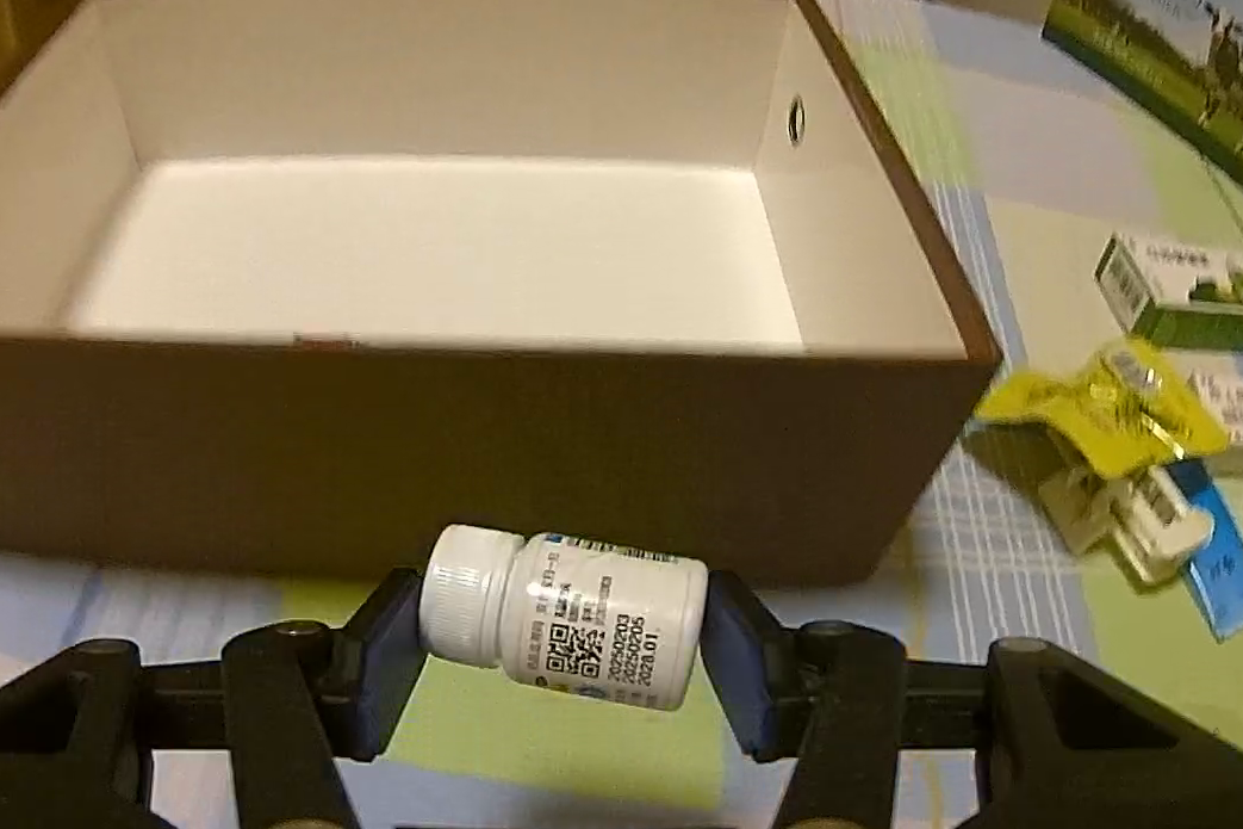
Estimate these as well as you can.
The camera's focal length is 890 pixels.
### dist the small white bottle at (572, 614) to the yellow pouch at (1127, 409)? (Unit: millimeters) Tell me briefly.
Looks like 290 mm.

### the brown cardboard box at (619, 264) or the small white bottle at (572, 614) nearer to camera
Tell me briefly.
The small white bottle is closer to the camera.

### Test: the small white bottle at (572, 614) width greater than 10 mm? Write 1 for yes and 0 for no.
1

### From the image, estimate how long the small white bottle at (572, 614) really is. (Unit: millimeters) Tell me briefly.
44 mm end to end.

